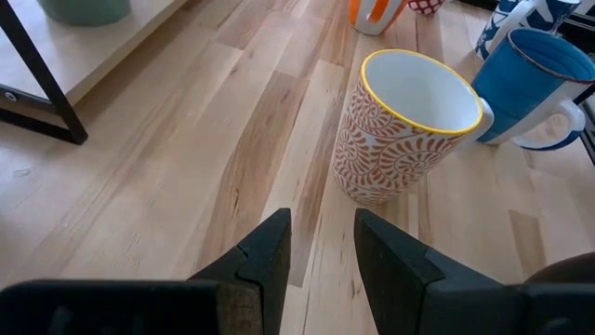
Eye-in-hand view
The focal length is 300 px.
**Suppose the blue mug at (535, 84) were placed in the patterned mug at (408, 126)'s spot. Would it appear smaller in the camera image than it does now?**
no

**Which way, right or left, should the view swing so the shot moves off the patterned mug at (408, 126) and onto the blue mug at (535, 84)?**
right

**Taking error as where the robot ended minus where it should be, in image x increasing rightward: if it should be at the blue mug at (535, 84) but ended at the patterned mug at (408, 126), is the error negative or positive?**
negative

